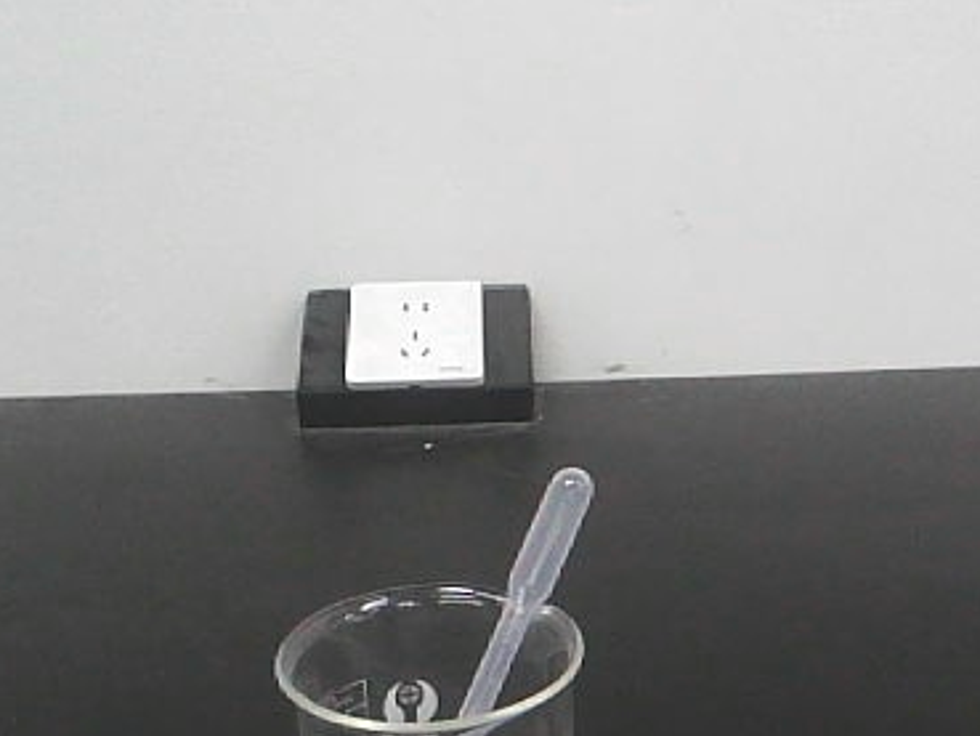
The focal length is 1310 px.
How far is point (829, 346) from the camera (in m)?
0.885
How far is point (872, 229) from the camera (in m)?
0.856
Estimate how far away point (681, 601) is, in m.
0.565
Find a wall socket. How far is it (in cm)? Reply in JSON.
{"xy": [418, 330], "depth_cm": 82.4}
